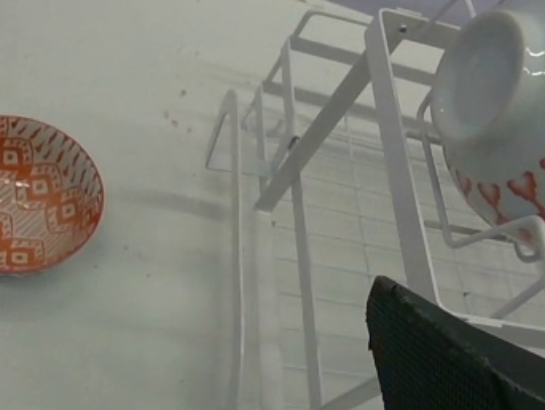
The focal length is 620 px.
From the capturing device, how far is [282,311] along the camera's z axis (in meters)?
0.47

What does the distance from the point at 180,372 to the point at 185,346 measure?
0.74 inches

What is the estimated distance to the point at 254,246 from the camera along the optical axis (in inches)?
19.53

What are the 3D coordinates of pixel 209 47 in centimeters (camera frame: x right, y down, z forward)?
(-6.1, -15.2, 60.0)

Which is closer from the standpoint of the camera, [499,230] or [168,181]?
[499,230]

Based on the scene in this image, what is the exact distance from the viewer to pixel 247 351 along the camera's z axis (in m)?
0.44

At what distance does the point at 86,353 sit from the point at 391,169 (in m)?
0.25

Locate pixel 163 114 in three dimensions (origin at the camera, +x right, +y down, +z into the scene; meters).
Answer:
(-0.095, -0.078, 0.533)

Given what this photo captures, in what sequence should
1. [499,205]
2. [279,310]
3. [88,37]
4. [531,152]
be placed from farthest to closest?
[88,37] > [279,310] > [499,205] > [531,152]

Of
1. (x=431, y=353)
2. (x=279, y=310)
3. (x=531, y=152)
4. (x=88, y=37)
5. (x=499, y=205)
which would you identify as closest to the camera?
(x=431, y=353)

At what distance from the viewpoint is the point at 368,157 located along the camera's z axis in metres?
0.60

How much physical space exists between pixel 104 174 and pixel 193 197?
73 mm

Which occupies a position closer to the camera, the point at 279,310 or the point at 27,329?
the point at 27,329

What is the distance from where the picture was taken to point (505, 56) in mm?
207

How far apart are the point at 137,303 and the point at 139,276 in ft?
0.07

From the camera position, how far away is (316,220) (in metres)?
0.54

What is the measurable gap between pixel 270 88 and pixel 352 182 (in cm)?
11.8

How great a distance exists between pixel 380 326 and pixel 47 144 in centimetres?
33.9

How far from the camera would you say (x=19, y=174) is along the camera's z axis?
1.401 feet

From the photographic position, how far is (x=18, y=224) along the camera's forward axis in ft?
1.36

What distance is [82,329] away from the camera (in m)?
0.41

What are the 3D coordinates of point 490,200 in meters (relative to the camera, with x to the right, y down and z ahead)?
(0.078, -0.002, 0.233)

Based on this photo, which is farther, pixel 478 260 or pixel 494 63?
pixel 478 260
